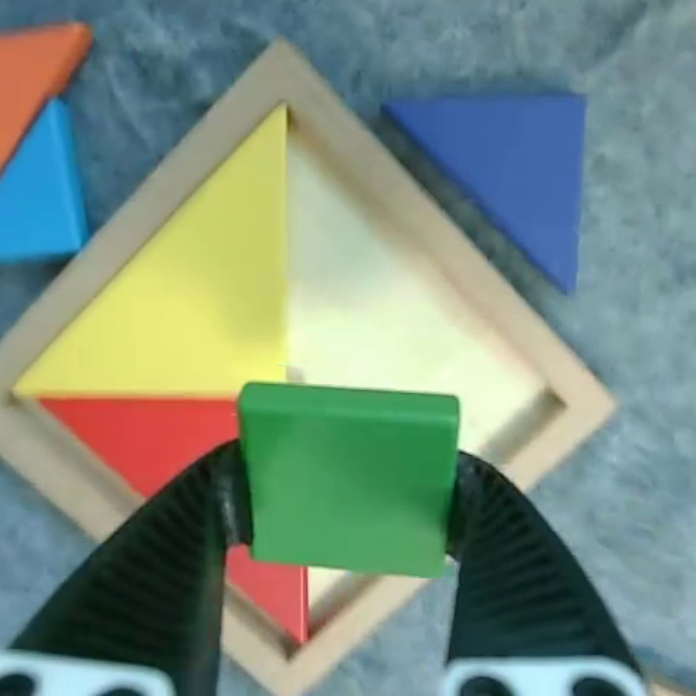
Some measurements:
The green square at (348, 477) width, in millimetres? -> My estimate is 40 mm.
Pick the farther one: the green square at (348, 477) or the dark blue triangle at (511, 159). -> The dark blue triangle.
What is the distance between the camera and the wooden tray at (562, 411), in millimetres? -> It's roughly 169 mm from the lens.
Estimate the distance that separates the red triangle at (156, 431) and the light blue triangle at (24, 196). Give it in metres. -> It's about 0.064 m.
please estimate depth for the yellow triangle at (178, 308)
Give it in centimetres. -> Close to 16.0 cm.
